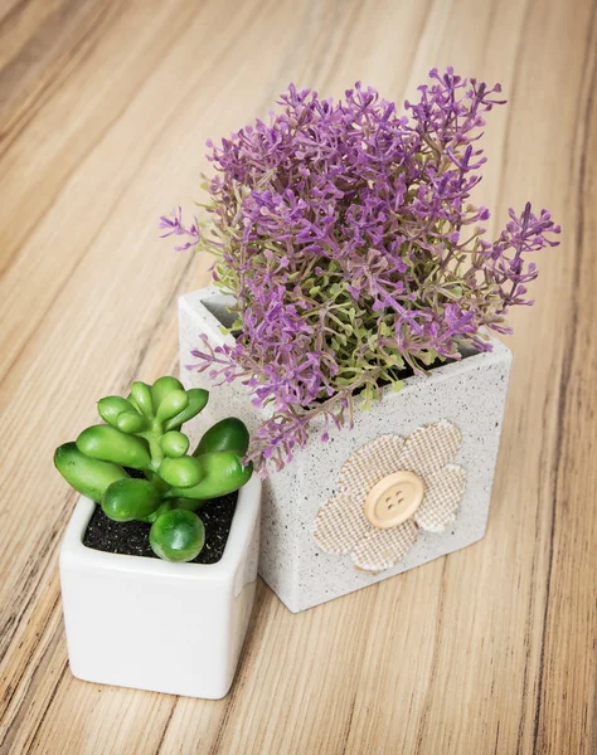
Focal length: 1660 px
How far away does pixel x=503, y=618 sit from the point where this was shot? About 25.8 in.
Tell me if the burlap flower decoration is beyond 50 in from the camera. Nope
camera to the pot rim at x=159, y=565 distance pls The camera is 23.0 in from the pot rim at x=159, y=565.
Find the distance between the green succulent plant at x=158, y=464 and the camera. The camera is 23.5 in from the green succulent plant at x=158, y=464.
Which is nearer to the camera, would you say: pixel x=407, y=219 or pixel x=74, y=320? That would be pixel x=407, y=219.
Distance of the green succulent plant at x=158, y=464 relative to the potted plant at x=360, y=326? It's about 3.5 in.
